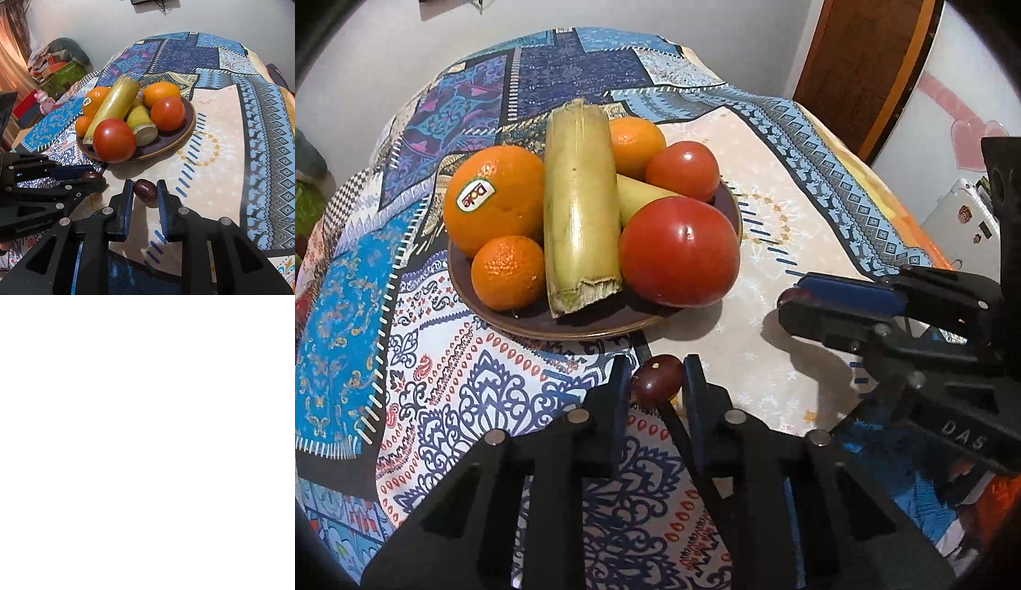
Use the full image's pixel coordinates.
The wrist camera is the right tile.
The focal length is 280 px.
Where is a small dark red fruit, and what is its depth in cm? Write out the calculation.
Location: (656, 379)
Endpoints: (651, 356), (664, 402)
Size in the image = √((664 − 651)² + (402 − 356)²) = 48 px
Real size ≈ 2.0 cm
Depth = focal length × real size ÷ size in the image = 280 × 2.0 ÷ 48 = 11.7 cm
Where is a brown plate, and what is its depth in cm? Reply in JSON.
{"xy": [613, 325], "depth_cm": 11.6}
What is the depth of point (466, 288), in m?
0.123
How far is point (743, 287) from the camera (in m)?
0.155
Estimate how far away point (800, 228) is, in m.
0.186
